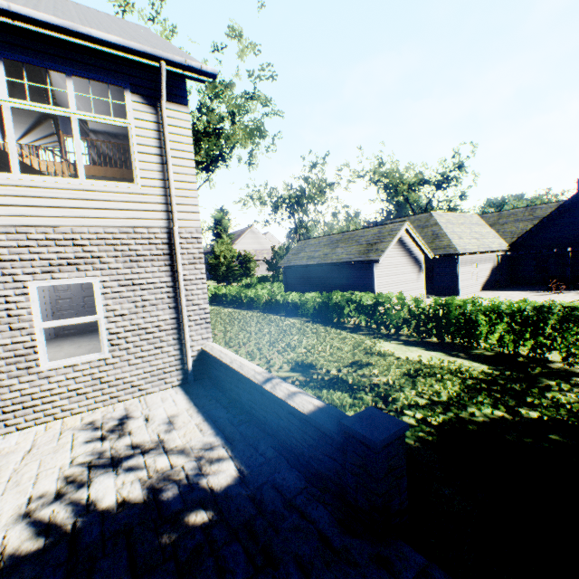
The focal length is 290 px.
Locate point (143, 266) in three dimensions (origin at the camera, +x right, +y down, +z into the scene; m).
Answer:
(-3.04, -0.48, 6.03)

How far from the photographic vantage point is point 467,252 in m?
23.2

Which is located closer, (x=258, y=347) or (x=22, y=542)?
(x=22, y=542)

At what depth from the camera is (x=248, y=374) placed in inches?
186

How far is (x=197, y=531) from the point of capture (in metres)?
2.82

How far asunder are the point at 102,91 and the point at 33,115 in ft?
17.2

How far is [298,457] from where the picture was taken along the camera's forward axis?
3676 millimetres

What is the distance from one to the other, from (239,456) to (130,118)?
6.50 m

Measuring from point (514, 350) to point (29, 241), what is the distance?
12.6 meters

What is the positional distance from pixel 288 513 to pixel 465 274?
1002 inches

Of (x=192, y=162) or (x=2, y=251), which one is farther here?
(x=192, y=162)

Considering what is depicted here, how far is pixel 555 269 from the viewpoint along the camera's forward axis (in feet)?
84.6

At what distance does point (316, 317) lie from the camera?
17047 millimetres

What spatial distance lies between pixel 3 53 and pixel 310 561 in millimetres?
8233

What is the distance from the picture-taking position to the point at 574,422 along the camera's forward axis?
5.26m

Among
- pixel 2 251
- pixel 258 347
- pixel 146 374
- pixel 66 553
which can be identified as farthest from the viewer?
pixel 258 347

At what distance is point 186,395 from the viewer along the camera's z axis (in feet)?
19.5

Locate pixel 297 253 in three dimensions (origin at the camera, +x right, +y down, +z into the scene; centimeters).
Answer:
(68, -314, 2547)

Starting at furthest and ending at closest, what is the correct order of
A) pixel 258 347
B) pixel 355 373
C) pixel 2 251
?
1. pixel 258 347
2. pixel 355 373
3. pixel 2 251

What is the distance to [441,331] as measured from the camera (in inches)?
439

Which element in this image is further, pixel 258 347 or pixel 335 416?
pixel 258 347

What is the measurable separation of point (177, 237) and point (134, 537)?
16.5 ft

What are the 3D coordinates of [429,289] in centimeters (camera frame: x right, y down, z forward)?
(1218, -4, 2522)
